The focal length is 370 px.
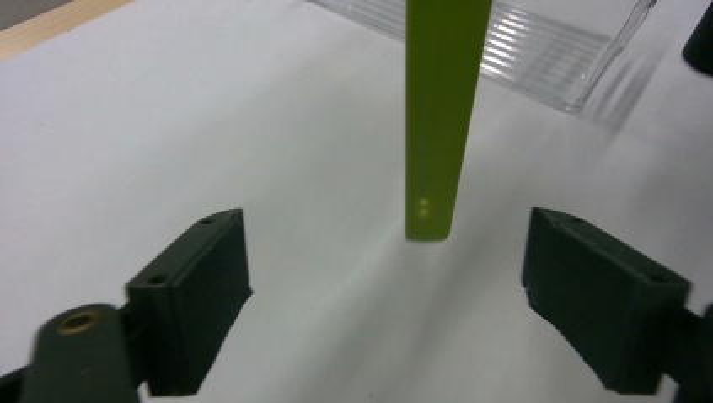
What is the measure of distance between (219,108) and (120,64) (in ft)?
0.322

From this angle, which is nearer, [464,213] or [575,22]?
[464,213]

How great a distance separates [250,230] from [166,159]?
0.077 meters

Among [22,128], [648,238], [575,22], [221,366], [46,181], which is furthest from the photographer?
[575,22]

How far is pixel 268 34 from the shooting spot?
0.294 metres

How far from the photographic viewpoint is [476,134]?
0.760 feet

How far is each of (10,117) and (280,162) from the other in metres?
0.188

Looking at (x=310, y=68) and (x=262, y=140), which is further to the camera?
(x=310, y=68)

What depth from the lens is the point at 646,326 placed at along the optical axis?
0.063 m

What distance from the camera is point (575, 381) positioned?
152 mm

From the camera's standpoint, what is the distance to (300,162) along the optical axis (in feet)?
0.722

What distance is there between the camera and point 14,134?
0.767 ft

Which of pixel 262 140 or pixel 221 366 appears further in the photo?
pixel 262 140

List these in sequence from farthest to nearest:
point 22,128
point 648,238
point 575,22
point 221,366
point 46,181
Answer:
point 575,22, point 22,128, point 46,181, point 648,238, point 221,366

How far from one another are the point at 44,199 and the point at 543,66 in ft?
1.090

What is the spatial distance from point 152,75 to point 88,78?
0.046 meters

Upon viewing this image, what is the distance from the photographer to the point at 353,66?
0.270m

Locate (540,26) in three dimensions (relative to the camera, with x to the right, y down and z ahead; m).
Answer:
(0.148, -0.141, 0.293)

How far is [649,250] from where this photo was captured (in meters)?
0.185

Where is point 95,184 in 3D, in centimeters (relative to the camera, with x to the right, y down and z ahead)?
(-15.2, -1.0, 21.2)

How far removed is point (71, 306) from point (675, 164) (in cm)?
33.5

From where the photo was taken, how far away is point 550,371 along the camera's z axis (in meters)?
0.155

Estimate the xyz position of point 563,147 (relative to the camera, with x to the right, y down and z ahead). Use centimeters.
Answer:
(12.8, -3.3, 22.5)
